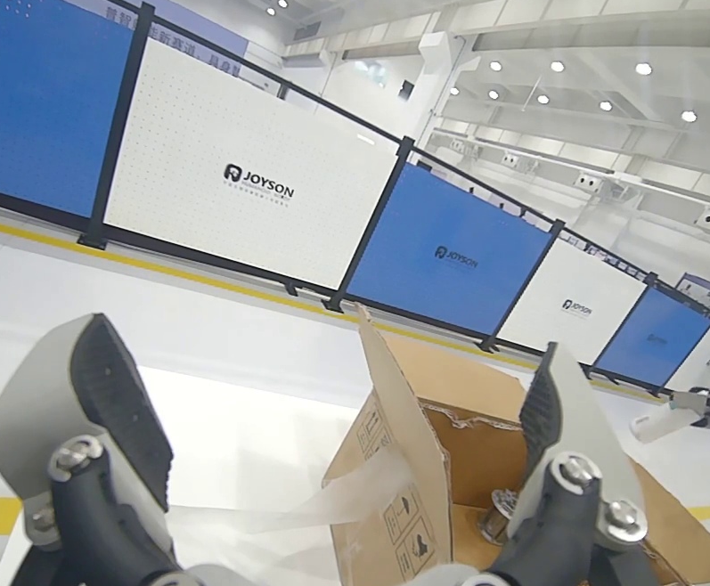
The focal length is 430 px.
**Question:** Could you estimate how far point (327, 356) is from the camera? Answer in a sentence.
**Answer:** From the viewpoint of this photo, point (327, 356) is 229.3 centimetres away.

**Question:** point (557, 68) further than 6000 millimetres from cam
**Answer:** Yes.

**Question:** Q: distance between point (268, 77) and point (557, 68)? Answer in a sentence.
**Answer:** The Euclidean distance from point (268, 77) to point (557, 68) measures 718.8 centimetres.

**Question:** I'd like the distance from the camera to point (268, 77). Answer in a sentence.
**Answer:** The distance from the camera to point (268, 77) is 229.7 centimetres.

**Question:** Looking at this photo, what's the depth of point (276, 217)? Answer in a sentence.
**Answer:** Point (276, 217) has a depth from the camera of 257.4 centimetres.

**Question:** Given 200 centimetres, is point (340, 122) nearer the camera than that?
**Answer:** No.

